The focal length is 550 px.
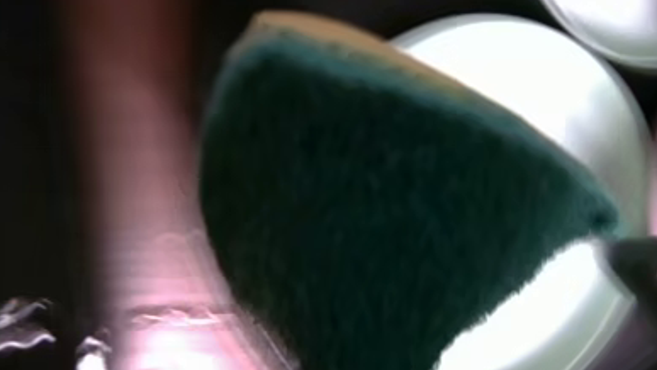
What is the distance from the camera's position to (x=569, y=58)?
250 millimetres

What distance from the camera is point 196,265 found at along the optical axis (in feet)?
0.726

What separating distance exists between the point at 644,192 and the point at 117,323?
0.256m

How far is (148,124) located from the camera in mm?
206

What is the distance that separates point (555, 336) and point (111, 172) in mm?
224

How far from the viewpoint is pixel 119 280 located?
21.4cm

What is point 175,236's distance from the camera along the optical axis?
0.217 metres

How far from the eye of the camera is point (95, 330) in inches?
8.44

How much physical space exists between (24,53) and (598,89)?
24.0 centimetres

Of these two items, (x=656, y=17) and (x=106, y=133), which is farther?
(x=656, y=17)

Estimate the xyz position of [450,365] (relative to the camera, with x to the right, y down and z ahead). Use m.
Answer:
(0.059, 0.087, 0.261)

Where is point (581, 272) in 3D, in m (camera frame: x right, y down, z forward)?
(0.129, 0.045, 0.275)

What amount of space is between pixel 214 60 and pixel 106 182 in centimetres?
6.0

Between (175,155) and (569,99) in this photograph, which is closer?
(175,155)

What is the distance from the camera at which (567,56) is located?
249 mm

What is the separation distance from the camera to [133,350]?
0.220 metres

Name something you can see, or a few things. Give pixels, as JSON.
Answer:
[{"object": "green sponge", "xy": [382, 219]}]
